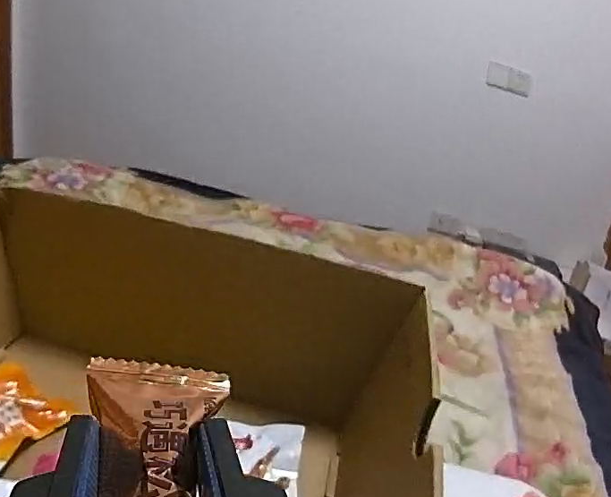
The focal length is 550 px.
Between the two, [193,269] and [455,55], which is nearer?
[193,269]

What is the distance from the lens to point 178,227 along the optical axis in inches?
13.39

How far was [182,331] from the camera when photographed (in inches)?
14.44

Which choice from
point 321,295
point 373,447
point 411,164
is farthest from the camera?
point 411,164

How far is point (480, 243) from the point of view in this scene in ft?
7.015

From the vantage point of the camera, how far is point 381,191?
212.2cm

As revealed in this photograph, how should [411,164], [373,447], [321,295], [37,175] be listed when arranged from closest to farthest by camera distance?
[373,447], [321,295], [37,175], [411,164]

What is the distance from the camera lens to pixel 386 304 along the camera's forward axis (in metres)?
0.339

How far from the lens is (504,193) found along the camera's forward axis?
2.056 m

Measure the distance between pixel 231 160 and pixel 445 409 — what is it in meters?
1.509

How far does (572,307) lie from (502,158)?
0.905 metres

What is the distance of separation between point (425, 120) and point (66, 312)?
1.804 metres

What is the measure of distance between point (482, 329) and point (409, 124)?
108.6 centimetres

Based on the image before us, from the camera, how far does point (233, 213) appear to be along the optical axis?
1.323 meters

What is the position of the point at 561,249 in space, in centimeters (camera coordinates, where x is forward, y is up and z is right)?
(211.3, 1.5, 107.4)

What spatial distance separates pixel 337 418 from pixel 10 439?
22.2cm

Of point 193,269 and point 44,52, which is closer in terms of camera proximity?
point 193,269

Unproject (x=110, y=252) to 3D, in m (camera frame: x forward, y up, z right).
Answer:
(0.351, -0.002, -0.129)

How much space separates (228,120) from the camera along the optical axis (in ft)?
6.784

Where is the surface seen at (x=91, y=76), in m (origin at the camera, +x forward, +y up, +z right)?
(2.035, 0.713, -0.828)

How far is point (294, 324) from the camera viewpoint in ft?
1.158

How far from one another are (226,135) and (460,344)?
1.360 meters

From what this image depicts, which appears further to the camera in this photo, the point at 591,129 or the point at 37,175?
the point at 591,129
